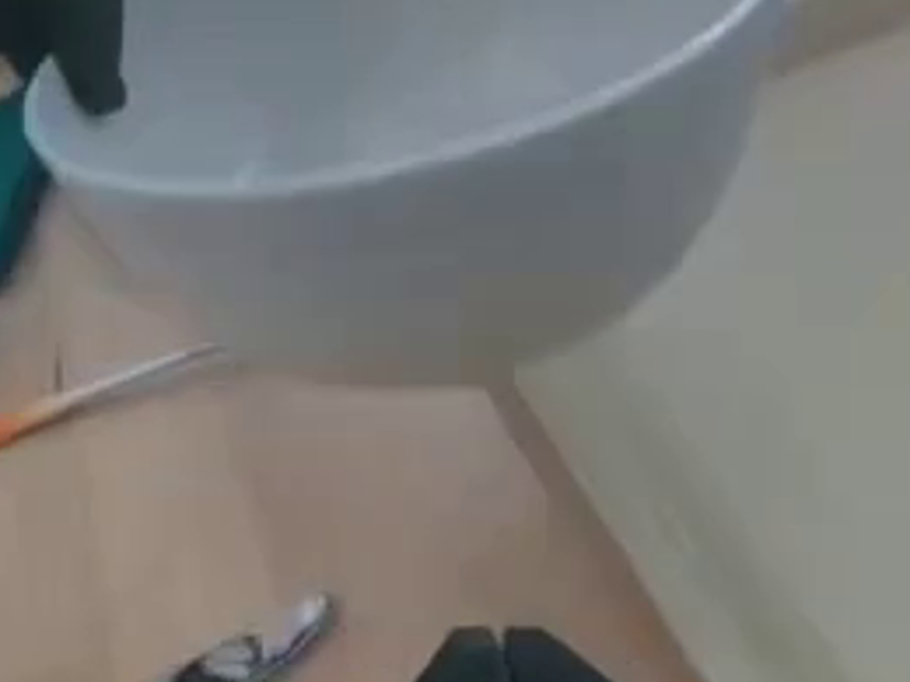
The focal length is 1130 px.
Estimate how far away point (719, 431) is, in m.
0.316
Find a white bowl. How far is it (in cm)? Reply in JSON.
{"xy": [407, 173], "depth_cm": 17.1}
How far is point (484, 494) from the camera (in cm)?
32.1
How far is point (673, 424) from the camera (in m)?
0.321
